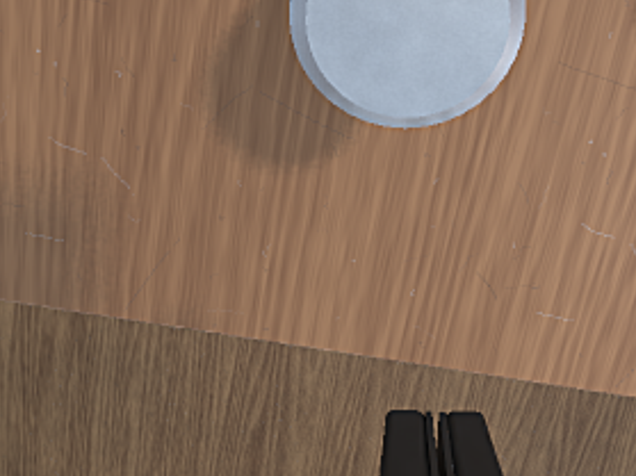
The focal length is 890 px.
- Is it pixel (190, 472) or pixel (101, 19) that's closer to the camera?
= pixel (101, 19)
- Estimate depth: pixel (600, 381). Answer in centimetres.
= 39.2
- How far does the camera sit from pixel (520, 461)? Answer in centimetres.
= 157.8
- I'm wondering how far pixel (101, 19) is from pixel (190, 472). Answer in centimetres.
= 139.6
